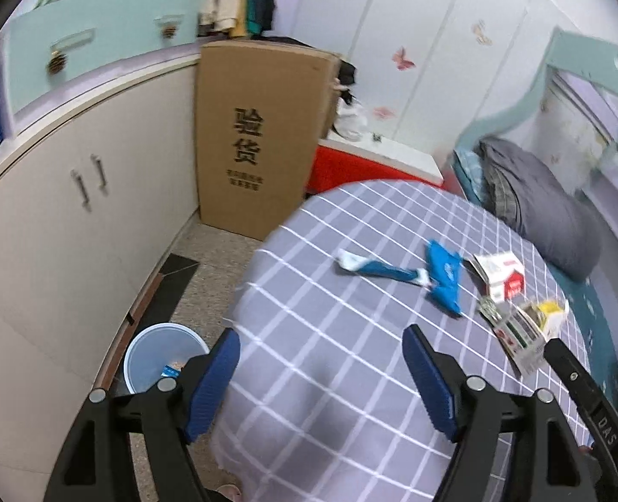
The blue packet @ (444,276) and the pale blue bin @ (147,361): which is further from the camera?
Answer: pale blue bin
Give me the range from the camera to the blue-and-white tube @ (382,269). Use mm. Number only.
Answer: 253
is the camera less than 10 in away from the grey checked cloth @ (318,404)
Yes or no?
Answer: yes
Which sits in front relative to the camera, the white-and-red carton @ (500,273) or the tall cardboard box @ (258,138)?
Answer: white-and-red carton
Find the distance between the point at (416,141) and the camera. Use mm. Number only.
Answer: 1401
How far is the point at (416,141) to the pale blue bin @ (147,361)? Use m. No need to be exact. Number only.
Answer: 1.68
